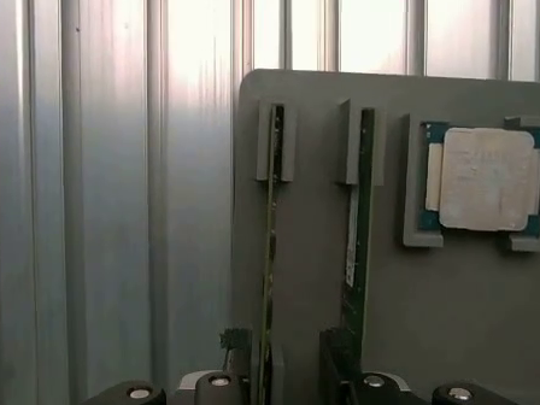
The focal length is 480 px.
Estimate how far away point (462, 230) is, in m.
0.213
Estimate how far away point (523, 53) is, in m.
0.218
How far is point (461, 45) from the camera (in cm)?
21.8
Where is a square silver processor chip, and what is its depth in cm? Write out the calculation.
Position in the image: (488, 164)
Edges: (486, 230), (493, 129)
Size in the image = sqrt((493 - 486)^2 + (230 - 129)^2) = 101 px
Physical size ≈ 4.3 cm
Depth = focal length * physical size / size in the image = 480 * 4.3 / 101 = 20.4 cm
